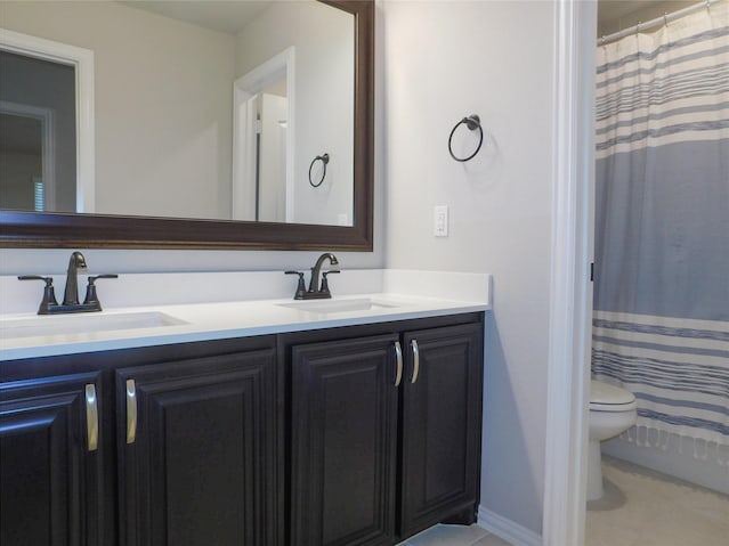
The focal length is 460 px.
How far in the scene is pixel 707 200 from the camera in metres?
2.03

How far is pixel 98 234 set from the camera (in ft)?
4.67

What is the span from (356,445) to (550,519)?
0.70 meters

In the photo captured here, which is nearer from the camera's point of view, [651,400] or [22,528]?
[22,528]

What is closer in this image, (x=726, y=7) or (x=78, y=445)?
(x=78, y=445)

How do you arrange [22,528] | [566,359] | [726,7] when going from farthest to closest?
[726,7] > [566,359] > [22,528]

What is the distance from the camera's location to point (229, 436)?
1109mm

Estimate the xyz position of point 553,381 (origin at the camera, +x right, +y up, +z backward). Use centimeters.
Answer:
(61, -35, -148)

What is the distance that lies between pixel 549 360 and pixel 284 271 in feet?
3.28

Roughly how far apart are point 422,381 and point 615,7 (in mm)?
2214

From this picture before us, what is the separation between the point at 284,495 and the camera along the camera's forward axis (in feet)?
3.98

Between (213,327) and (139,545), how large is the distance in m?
0.49

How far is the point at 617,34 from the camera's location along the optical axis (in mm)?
2277

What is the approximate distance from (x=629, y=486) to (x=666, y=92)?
5.91 ft

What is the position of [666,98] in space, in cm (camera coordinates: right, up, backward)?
(139, 80, -213)

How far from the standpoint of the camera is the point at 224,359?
1101 mm

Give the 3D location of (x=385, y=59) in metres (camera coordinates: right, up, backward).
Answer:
(0.09, 0.97, -2.10)

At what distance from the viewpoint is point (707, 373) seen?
6.72 ft

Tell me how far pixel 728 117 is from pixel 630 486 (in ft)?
5.44

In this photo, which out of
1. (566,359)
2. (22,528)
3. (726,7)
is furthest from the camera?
(726,7)

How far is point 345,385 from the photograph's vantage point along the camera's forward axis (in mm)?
1312

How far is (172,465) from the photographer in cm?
104

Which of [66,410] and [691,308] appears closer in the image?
[66,410]
